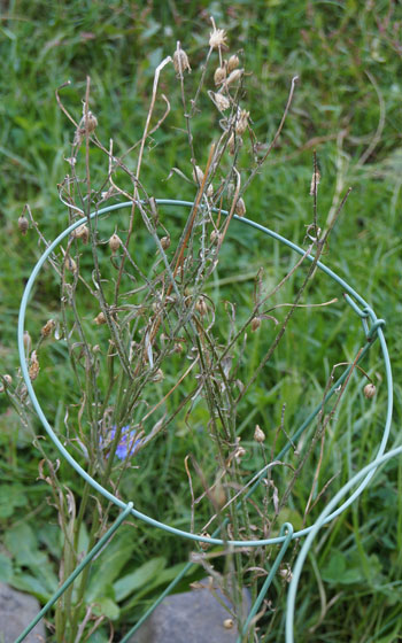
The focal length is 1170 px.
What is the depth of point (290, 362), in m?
1.196
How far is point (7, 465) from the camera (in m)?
1.112
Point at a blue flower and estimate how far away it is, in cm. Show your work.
Pixel: (123, 443)
Edges: (101, 438), (137, 448)
Size in the image = √((137 − 101)² + (448 − 438)²) = 37 px
Real size ≈ 2.9 cm
Distance = focal length × real size ÷ size in the image = 1170 × 2.9 ÷ 37 = 91.7 cm
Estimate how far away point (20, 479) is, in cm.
112.2
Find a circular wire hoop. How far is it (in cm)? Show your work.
Pixel: (286, 529)
Edges: (38, 261), (352, 502)
Size in the image = √((352 − 38)² + (502 − 261)²) = 396 px
Real size ≈ 29.1 cm
Distance = focal length × real size ÷ size in the image = 1170 × 29.1 ÷ 396 = 86.0 cm
